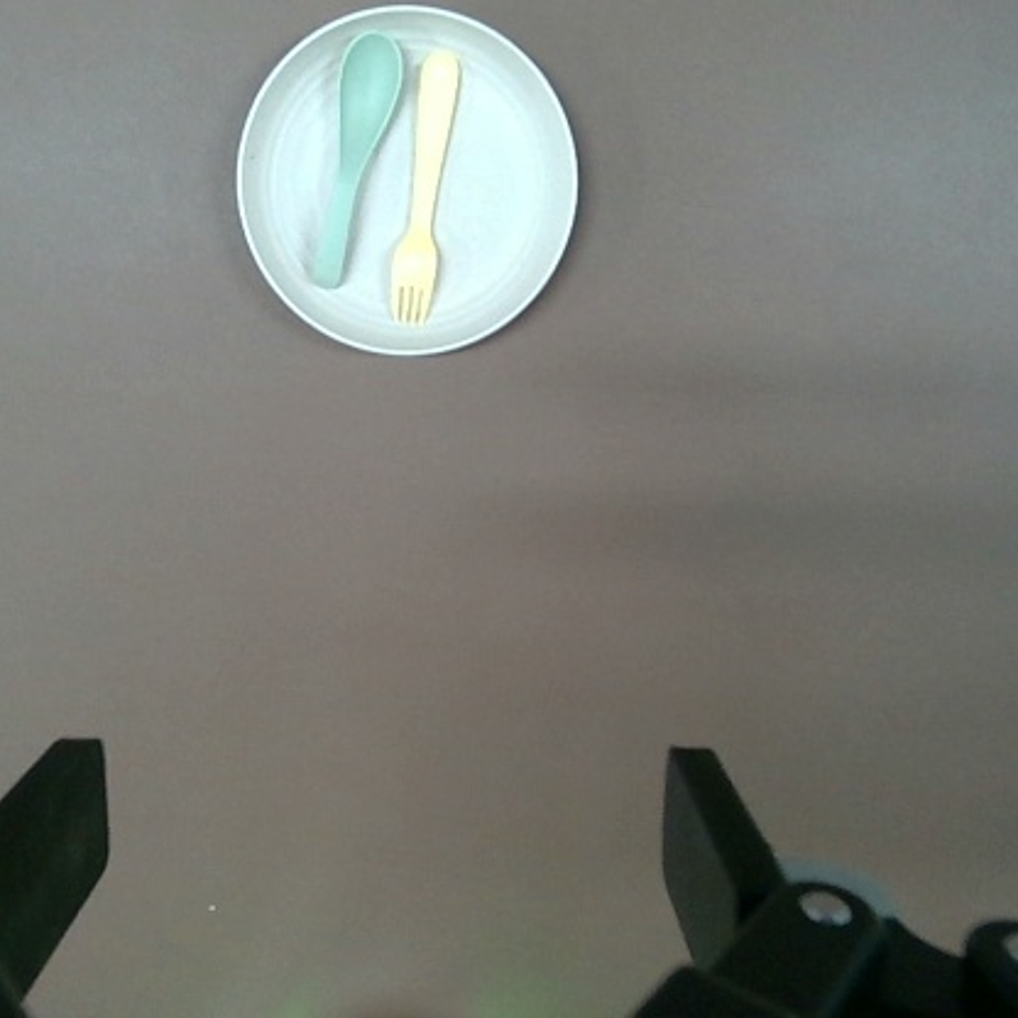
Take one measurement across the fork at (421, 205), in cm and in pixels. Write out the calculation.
True size ≈ 16.0 cm
Edges: (407, 324), (440, 52)
Size in the image = √((440 - 407)² + (324 - 52)²) = 274 px
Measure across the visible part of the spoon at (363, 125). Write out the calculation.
True size ≈ 14.3 cm
Edges: (342, 280), (377, 33)
Size in the image = √((377 - 342)² + (280 - 33)²) = 249 px
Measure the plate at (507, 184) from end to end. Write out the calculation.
True size ≈ 20.0 cm
Edges: (407, 6), (407, 353)
Size in the image = 353 - 6 = 347 px
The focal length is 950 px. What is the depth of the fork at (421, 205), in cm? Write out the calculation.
Depth = focal length × true size / size in the image = 950 × 16.0 / 274 = 55.5 cm
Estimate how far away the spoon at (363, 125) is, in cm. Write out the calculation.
Depth = focal length × true size / size in the image = 950 × 14.3 / 249 = 54.6 cm
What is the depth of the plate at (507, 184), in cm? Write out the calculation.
Depth = focal length × true size / size in the image = 950 × 20.0 / 347 = 54.8 cm
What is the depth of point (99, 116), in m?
0.57
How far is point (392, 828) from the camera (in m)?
0.65
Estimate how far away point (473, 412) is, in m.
0.60
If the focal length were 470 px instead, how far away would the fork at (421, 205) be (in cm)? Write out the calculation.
Depth = focal length × true size / size in the image = 470 × 16.0 / 274 = 27.4 cm
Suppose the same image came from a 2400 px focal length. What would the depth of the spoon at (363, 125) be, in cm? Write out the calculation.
Depth = focal length × true size / size in the image = 2400 × 14.3 / 249 = 137.8 cm
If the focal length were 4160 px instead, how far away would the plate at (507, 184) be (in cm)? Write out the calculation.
Depth = focal length × true size / size in the image = 4160 × 20.0 / 347 = 239.8 cm
